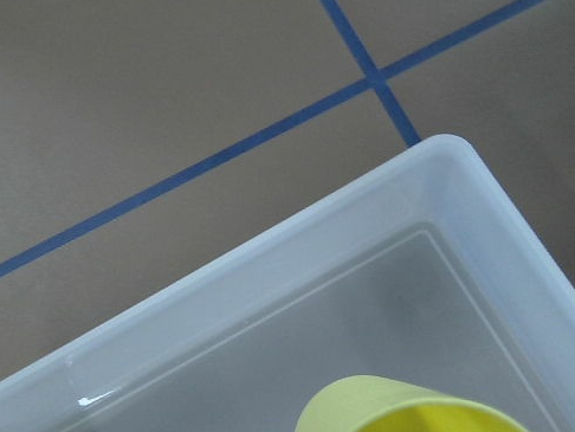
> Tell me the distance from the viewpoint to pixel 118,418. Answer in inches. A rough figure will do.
About 13 in
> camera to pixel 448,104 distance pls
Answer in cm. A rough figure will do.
About 37 cm
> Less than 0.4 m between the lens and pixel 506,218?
Yes
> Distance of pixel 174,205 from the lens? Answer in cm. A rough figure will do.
About 38 cm
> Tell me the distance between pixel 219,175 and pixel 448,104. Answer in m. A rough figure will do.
About 0.16 m
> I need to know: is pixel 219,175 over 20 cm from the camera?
Yes
